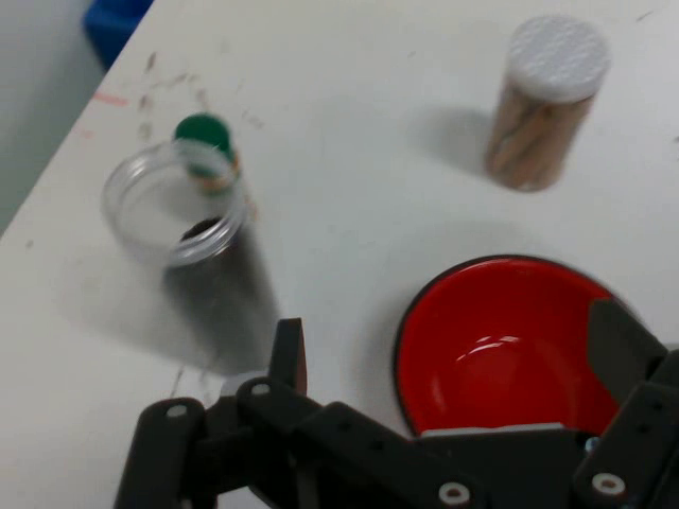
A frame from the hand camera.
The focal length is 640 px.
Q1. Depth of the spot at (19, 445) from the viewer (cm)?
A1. 40.8 centimetres.

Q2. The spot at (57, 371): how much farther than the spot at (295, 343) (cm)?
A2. 26.8 centimetres.

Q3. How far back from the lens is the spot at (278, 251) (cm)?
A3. 47.2 centimetres.

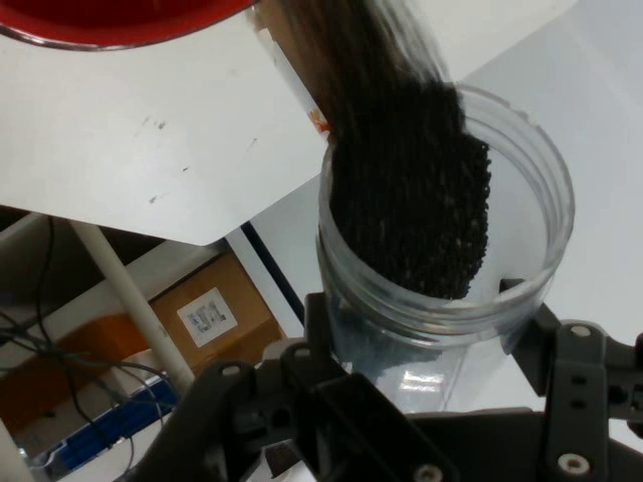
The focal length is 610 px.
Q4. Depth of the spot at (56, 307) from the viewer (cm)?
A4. 135.1 centimetres.

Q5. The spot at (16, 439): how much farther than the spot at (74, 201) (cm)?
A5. 80.7 centimetres.

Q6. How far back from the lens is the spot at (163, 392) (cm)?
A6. 123.0 centimetres.

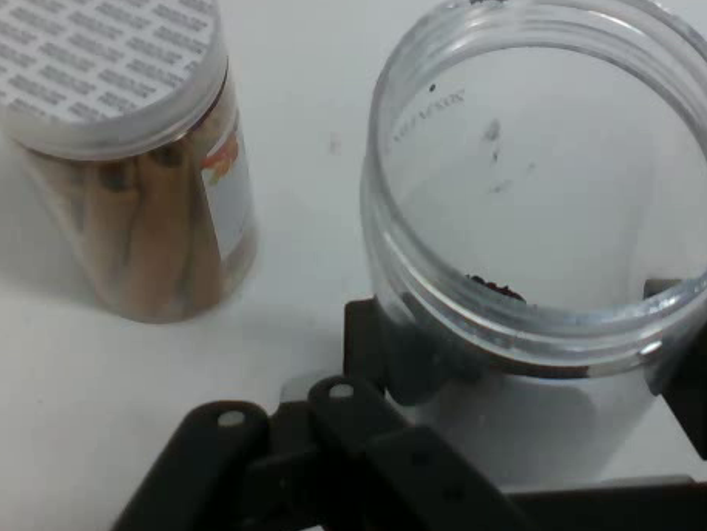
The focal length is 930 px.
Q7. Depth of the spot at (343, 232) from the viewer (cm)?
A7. 33.8 centimetres.

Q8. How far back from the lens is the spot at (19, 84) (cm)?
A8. 22.1 centimetres.

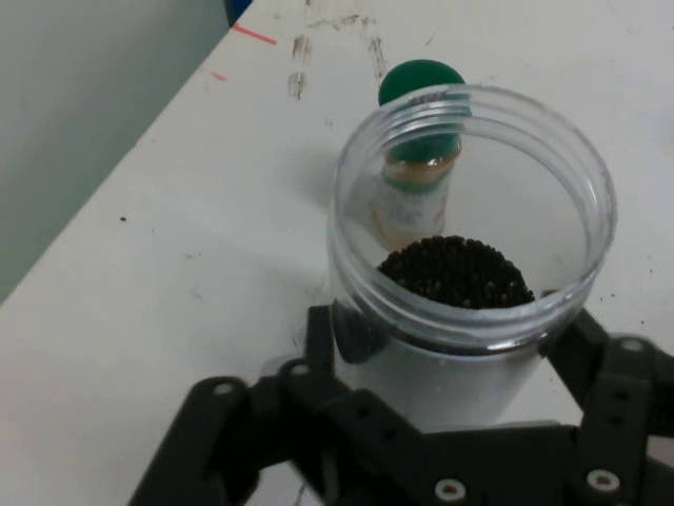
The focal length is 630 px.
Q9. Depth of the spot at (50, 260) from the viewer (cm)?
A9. 32.4 centimetres.

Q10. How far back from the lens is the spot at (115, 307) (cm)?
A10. 31.2 centimetres.

